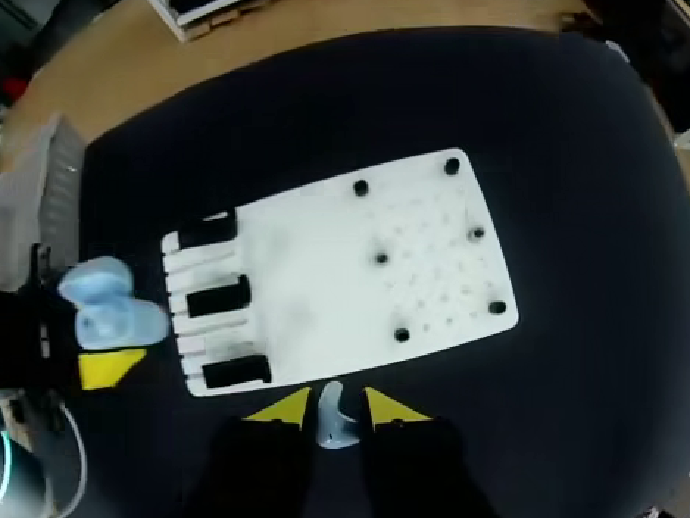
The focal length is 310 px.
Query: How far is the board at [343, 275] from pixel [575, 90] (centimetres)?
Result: 35.7
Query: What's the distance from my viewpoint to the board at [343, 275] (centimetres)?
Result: 24.9
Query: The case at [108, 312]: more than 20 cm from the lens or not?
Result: nope
